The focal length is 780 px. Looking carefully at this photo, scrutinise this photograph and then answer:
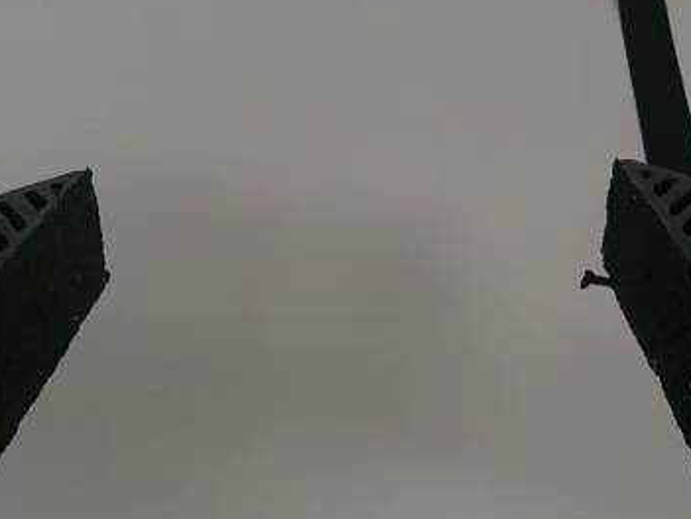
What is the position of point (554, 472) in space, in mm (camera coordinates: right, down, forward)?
(72, 73, 266)

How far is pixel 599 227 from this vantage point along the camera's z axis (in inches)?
12.54

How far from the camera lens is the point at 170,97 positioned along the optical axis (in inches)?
14.53

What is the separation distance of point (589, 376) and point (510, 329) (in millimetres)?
34

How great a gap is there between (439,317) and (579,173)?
0.096 m

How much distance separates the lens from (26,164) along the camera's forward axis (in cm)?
35.1

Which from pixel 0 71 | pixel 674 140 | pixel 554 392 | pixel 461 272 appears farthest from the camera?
pixel 0 71

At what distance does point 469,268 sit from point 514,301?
23 mm

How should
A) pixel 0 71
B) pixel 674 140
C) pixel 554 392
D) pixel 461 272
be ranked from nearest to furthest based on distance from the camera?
pixel 554 392, pixel 461 272, pixel 674 140, pixel 0 71

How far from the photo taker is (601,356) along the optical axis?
287mm

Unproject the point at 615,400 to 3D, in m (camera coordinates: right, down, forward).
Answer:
(0.098, 0.051, 0.278)

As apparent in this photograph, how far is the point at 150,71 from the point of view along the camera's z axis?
0.379 metres

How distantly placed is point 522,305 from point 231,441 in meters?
0.119

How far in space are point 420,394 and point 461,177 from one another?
101 millimetres

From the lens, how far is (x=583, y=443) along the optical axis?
0.270m

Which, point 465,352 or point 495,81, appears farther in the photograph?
point 495,81

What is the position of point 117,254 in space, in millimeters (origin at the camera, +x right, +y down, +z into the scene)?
(-92, -3, 322)

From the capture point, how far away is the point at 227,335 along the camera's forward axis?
0.984ft

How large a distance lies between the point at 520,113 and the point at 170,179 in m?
0.162

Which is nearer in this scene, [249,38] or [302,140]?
[302,140]

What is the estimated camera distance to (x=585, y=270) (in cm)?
30.7

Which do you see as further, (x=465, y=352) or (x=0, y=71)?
(x=0, y=71)

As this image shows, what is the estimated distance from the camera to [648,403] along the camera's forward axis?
277 millimetres
